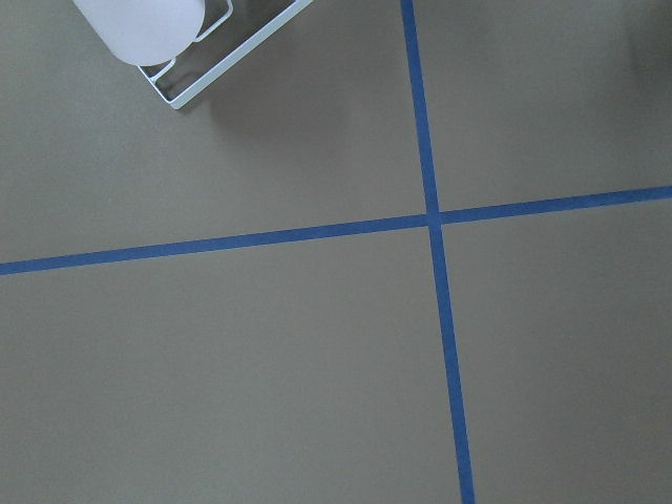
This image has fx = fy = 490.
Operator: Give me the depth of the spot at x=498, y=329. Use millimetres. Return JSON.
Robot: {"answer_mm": 374}
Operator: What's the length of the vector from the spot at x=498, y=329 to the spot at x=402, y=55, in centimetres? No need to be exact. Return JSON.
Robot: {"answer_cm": 23}
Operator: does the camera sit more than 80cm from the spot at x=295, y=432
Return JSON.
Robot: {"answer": false}
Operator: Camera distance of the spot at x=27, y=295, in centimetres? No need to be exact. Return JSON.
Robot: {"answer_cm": 41}
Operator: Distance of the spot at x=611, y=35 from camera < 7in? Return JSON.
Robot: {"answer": false}
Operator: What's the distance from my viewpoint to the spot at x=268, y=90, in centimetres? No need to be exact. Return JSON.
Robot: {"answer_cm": 41}
